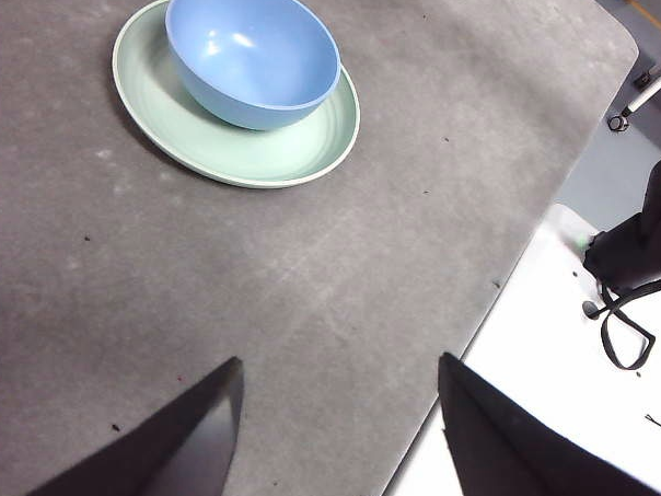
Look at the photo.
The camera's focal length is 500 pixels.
what depth is the bowl at (253, 56) at -> Approx. 45.0 cm.
what is distance of the spot at (91, 200) to the camera -> Approx. 34.2 cm.
Estimate how far from the lens the spot at (1, 146) is. -> Approx. 33.6 cm.
Compared with the spot at (271, 387), is the spot at (232, 18) farther from the camera? Yes or no? -> Yes.
Report the depth value at the spot at (637, 361). -> Approx. 45.9 cm.
Compute the norm of the vector from the spot at (91, 200) to the bowl at (253, 56). -> Approx. 20.0 cm.
